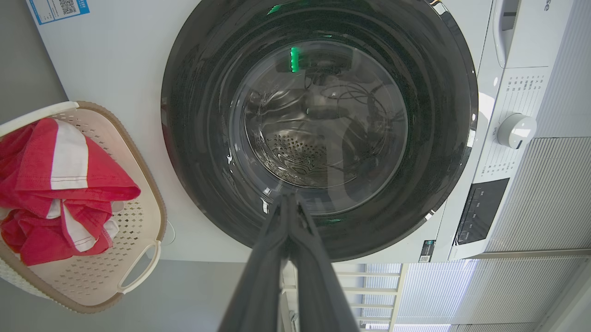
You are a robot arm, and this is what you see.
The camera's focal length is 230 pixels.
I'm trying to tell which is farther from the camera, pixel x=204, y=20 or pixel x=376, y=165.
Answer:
It's pixel x=376, y=165.
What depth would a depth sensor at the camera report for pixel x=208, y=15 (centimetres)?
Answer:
27.6 cm.
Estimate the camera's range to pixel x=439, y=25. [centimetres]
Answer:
Its depth is about 26.3 cm.
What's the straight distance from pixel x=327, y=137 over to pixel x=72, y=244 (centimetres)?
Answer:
Around 40.0 cm, point to point.
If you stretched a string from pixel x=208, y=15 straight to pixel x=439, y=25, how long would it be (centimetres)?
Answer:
Close to 28.2 cm.
